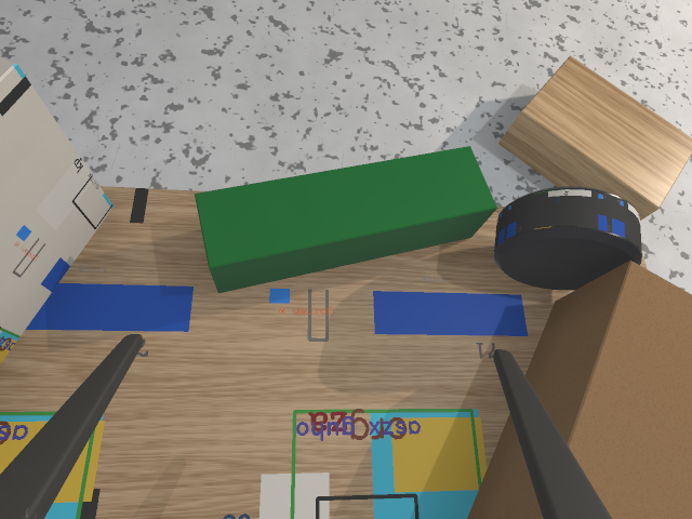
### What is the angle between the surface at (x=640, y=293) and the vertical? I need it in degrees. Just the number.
90

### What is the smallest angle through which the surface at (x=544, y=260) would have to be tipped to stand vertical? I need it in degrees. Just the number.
0

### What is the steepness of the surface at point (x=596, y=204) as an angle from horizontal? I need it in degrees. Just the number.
6

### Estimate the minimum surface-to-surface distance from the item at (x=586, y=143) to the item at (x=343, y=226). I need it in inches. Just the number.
2.4

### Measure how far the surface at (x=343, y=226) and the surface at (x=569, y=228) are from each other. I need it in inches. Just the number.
5.1

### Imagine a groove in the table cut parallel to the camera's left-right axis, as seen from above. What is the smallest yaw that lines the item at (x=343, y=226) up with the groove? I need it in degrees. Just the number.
16

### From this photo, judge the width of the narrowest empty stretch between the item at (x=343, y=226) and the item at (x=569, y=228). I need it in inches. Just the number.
0.2

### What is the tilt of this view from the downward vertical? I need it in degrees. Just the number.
23

